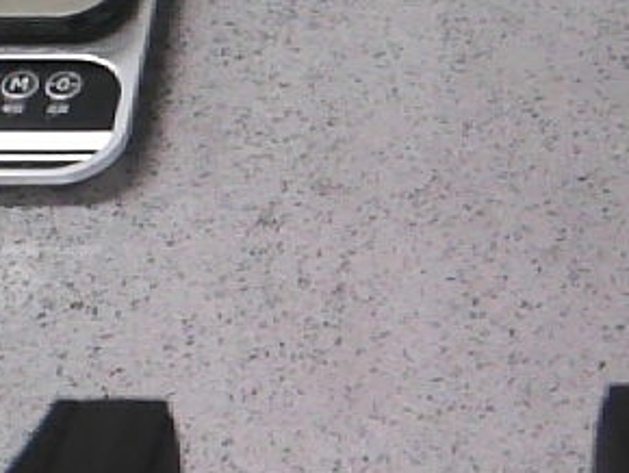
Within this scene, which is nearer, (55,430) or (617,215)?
(55,430)

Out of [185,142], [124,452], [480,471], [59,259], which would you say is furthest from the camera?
[185,142]

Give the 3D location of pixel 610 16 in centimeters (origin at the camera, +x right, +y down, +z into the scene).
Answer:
(11.1, -8.3, 39.4)

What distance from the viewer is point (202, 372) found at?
1.044 ft

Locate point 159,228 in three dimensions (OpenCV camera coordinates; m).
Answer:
(-0.050, -0.003, 0.349)

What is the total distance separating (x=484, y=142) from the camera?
362 mm

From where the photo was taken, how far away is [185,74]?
1.274ft

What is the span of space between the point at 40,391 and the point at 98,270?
0.142ft

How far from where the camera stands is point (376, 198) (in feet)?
1.153

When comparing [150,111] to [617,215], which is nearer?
[617,215]

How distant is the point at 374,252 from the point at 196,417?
0.249ft

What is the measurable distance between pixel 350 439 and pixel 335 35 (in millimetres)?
162

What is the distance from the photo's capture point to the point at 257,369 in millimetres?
317

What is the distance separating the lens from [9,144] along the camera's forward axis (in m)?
0.346

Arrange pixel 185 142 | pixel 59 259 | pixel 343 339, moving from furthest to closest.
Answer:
pixel 185 142 > pixel 59 259 > pixel 343 339

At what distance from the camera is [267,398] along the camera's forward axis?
1.023 ft

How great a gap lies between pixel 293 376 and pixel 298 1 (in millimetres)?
161

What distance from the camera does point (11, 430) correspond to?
311mm

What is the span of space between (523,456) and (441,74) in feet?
0.483

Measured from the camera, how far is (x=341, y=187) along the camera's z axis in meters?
0.355

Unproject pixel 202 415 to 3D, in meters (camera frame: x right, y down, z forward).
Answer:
(-0.032, 0.051, 0.310)

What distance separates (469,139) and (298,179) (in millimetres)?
61
